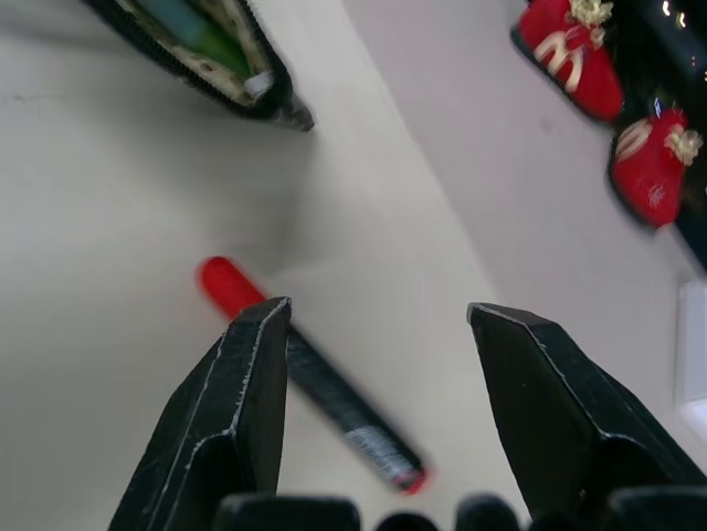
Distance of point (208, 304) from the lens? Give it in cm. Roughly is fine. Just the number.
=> 19
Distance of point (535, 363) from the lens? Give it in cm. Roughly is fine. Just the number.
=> 7
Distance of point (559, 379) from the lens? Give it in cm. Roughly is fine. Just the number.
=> 7
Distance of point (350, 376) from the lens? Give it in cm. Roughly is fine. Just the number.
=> 21
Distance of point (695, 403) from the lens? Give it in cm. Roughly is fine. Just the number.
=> 35
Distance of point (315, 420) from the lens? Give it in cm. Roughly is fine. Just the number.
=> 19
